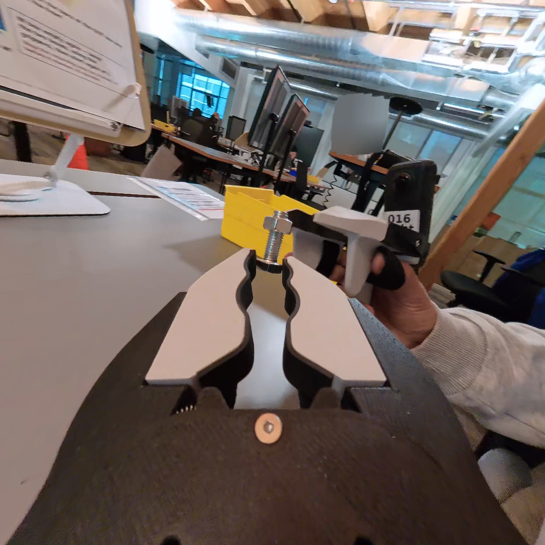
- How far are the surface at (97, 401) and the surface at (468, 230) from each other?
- 299 cm
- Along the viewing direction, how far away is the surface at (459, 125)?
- 459 cm
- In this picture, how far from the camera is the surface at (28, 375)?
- 15 cm
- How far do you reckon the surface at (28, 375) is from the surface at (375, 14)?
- 541 cm
